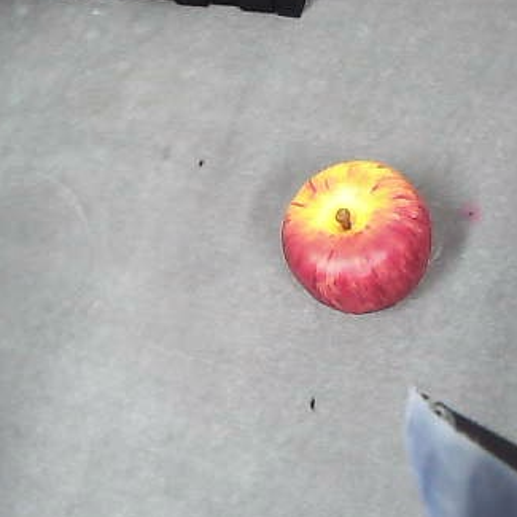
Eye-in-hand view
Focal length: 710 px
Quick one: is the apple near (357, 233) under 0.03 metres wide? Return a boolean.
False
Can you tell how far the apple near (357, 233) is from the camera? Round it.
33 centimetres.
